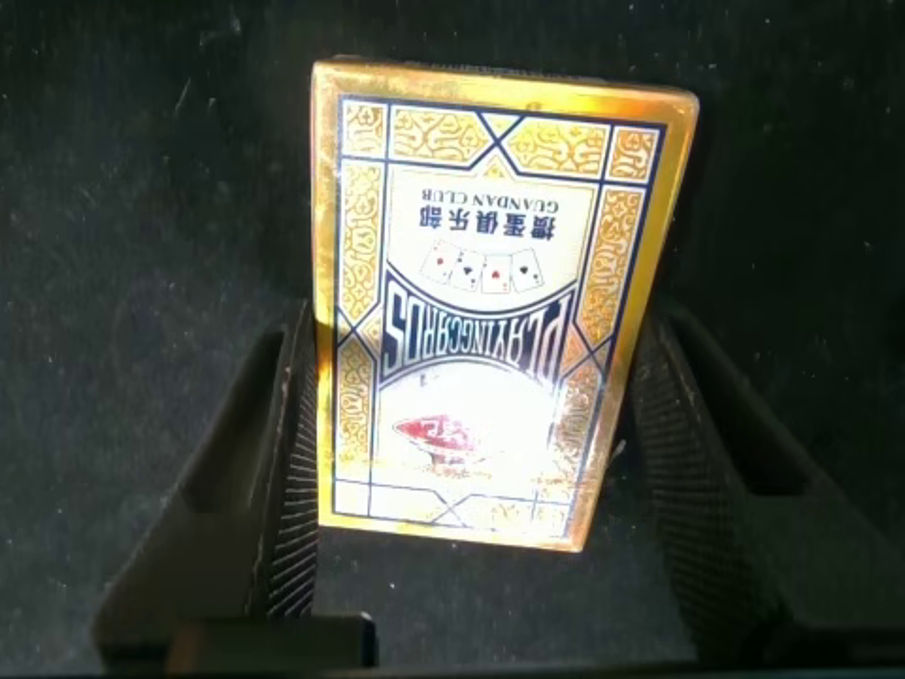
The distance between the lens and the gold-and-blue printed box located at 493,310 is 4.4 inches.
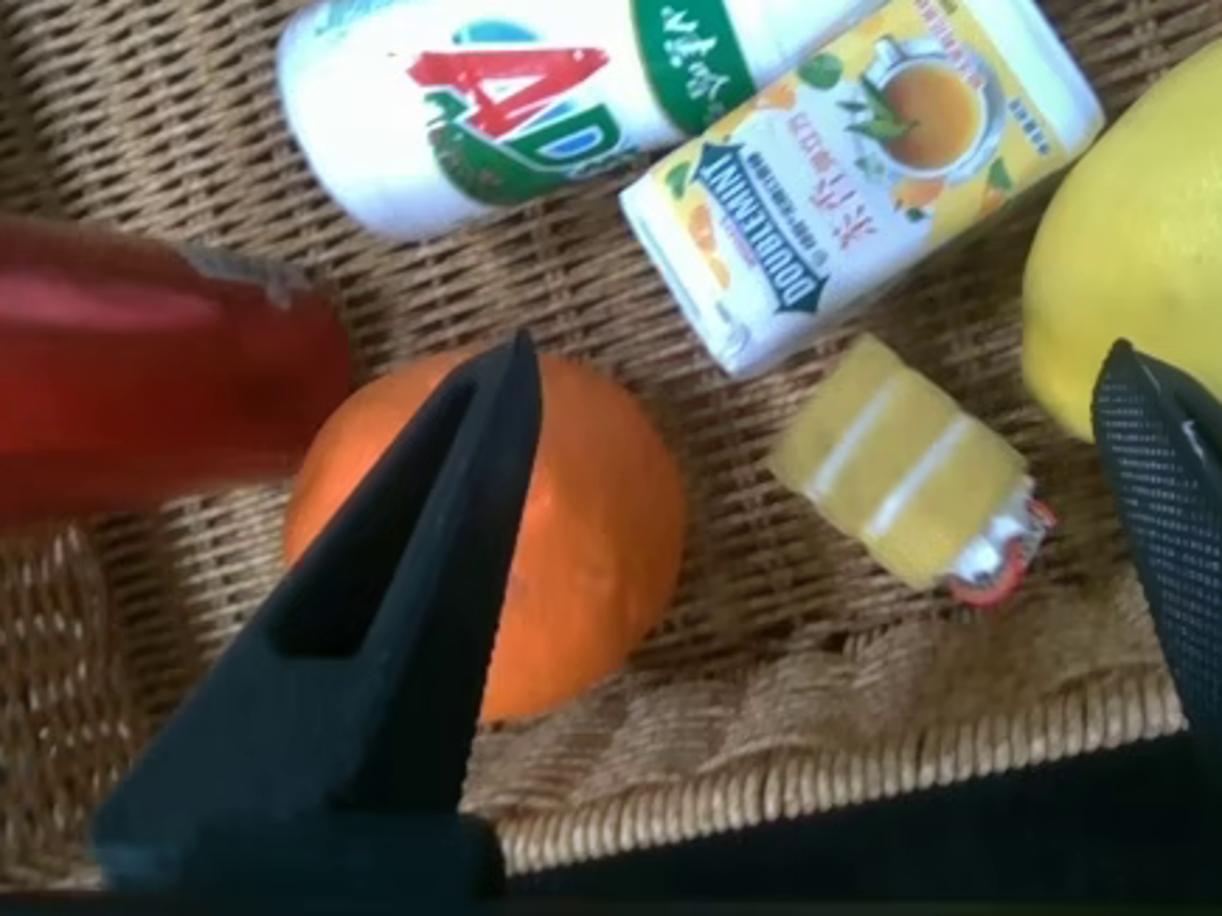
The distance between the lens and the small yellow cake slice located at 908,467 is 5.4 inches.
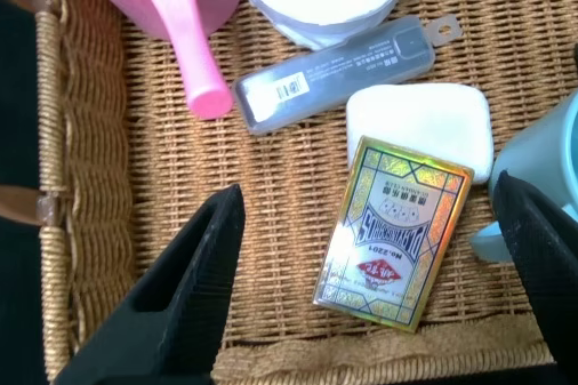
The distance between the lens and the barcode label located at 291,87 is 9.0 inches.
